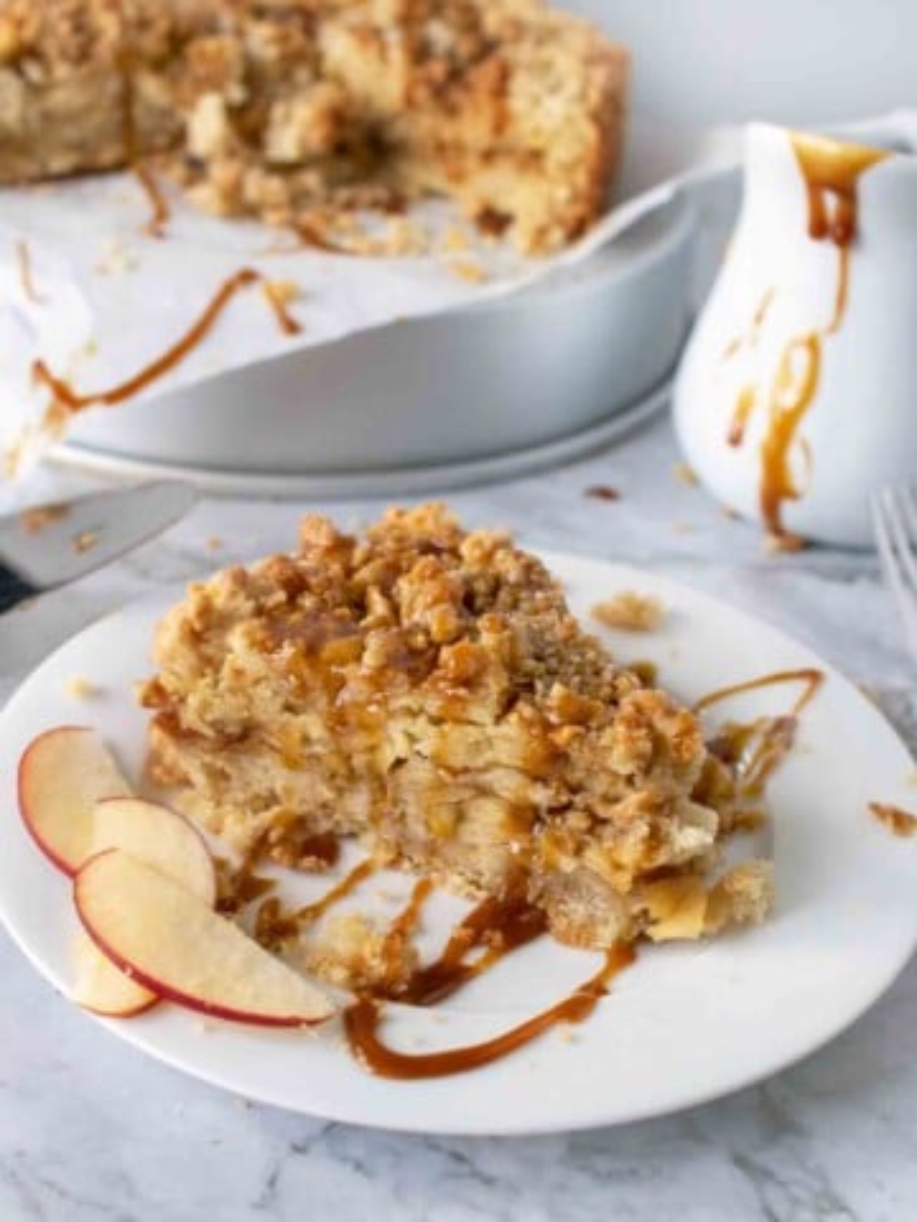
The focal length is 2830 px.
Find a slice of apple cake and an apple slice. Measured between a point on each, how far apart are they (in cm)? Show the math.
Slice of apple cake: at (444, 729), depth ≈ 53.5 cm
Apple slice: at (187, 948), depth ≈ 50.4 cm
Difference in the image plane ≈ 5.9 cm
Depth difference = 53.5 − 50.4 = 3.1 cm
Total distance = √(difference in the image plane² + depth difference²) = √(5.9² + 3.1²) = 6.7 cm
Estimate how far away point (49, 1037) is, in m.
0.523
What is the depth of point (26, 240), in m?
0.724
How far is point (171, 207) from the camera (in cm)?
74.8
